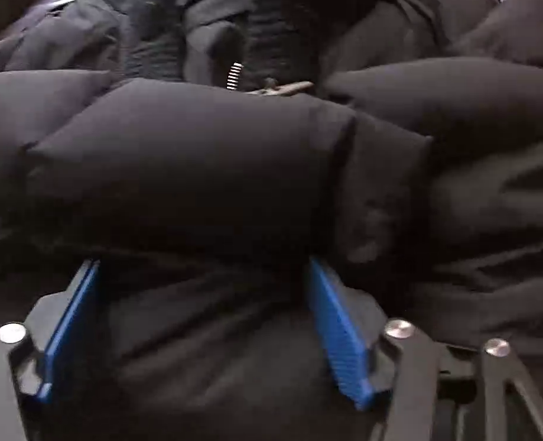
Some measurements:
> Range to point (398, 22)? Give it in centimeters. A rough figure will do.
18
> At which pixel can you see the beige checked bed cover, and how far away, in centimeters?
no beige checked bed cover in this image
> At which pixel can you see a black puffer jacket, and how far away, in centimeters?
(273, 148), 11 centimeters
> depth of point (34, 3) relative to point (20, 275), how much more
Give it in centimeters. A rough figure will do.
24
